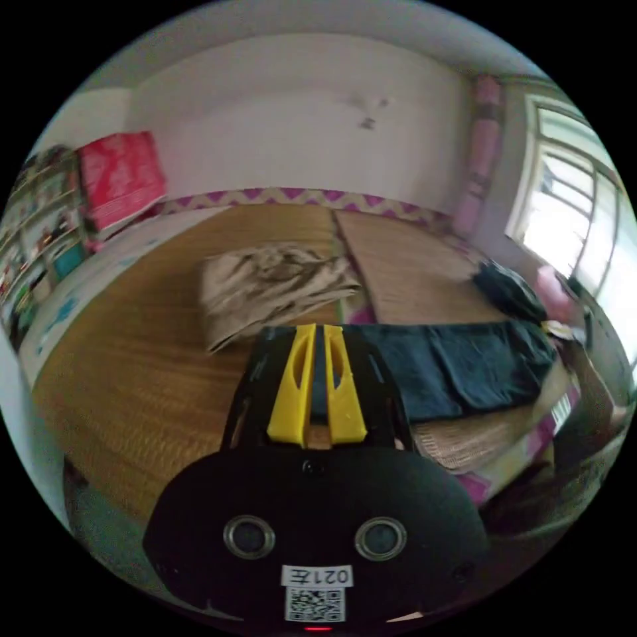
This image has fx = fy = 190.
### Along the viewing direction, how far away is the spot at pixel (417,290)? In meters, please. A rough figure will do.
0.69 m

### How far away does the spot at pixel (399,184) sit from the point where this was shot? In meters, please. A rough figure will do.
1.64 m

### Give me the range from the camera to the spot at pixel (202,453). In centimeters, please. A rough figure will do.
23 cm

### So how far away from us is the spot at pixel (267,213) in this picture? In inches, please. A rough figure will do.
54 in

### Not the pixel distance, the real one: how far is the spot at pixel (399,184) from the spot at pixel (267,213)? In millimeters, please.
1478 mm

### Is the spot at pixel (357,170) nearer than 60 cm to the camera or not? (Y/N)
N

